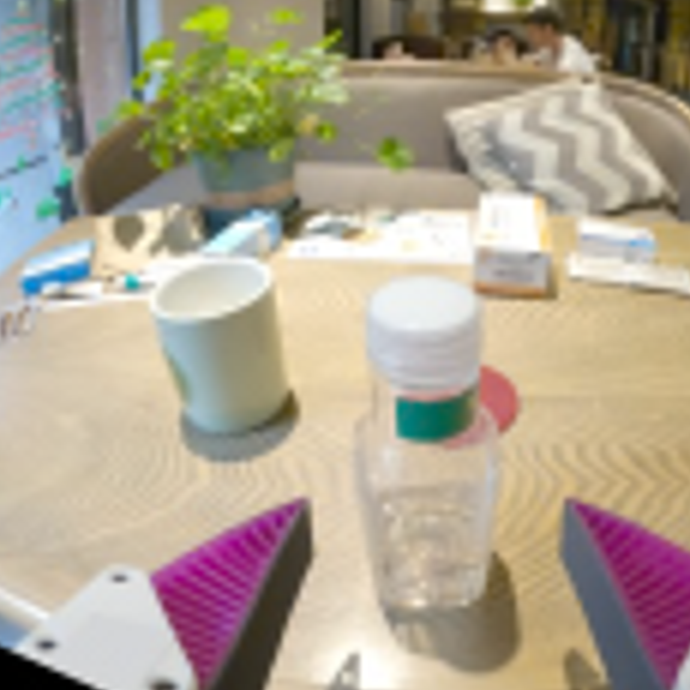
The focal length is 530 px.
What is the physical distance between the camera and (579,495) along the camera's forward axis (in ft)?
0.938

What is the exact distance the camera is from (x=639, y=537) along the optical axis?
0.379ft

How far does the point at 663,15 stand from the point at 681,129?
529.0 cm

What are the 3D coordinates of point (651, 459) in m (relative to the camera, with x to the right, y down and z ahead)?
(0.197, 0.079, 0.298)

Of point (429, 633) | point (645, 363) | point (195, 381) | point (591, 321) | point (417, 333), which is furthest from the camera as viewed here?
point (591, 321)

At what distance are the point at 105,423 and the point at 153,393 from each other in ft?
0.161

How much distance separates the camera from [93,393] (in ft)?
1.352

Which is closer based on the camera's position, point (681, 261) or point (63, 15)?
point (681, 261)

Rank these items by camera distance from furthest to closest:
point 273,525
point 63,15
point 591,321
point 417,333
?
point 63,15 → point 591,321 → point 417,333 → point 273,525

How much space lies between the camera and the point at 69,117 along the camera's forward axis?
1.494 metres

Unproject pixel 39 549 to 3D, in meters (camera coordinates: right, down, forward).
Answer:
(-0.207, 0.134, 0.278)

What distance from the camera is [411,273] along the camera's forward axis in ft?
1.778

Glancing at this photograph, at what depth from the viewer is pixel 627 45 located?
470.1 cm

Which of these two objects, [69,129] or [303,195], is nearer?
[303,195]

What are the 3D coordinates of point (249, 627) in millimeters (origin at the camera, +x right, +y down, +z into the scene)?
(-23, 60, 100)

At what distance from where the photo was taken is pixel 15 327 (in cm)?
51.9

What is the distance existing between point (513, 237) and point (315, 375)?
0.233m

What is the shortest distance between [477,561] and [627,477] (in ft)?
0.455

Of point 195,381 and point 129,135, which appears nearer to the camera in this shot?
point 195,381

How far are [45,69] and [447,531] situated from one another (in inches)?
70.79

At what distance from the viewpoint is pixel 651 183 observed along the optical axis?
1.139 metres

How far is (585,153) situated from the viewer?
3.790ft

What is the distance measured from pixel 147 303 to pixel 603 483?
1.516 feet
